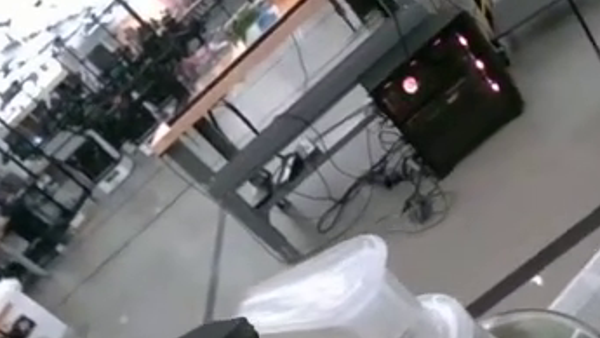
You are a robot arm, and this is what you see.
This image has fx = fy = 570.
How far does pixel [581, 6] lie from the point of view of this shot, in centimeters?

It's about 251.0 cm away.

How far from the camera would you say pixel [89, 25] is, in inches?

I'd estimate 170.2 in.

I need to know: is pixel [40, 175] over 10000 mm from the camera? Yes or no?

no

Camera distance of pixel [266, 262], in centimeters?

Roughly 291.1 cm from the viewpoint.

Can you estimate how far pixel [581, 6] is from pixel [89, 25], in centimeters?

My estimate is 331.0 cm.

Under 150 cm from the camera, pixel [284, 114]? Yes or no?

no

